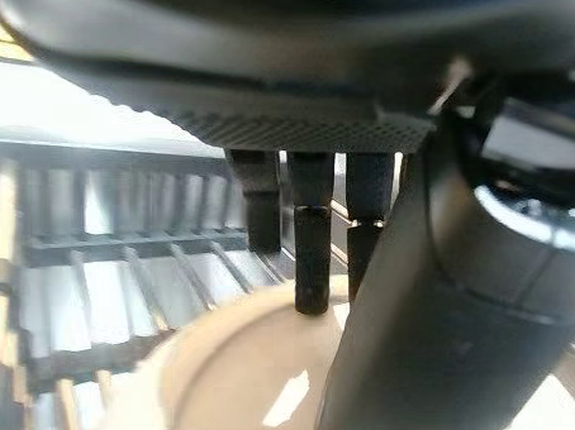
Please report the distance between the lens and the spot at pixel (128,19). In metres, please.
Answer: about 0.053m
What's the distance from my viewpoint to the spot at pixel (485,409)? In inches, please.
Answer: about 2.1in
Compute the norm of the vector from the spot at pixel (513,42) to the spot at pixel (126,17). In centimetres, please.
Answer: about 4.6cm
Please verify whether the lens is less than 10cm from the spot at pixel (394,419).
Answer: yes
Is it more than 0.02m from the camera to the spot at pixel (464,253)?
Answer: yes
